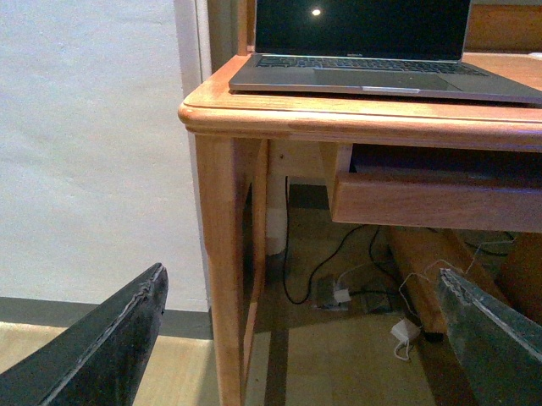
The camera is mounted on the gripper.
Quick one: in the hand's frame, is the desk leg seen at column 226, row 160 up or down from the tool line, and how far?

down 52 mm

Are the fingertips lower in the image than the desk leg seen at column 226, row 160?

yes

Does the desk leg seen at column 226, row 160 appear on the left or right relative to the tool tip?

left

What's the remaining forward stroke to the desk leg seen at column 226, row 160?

224 mm

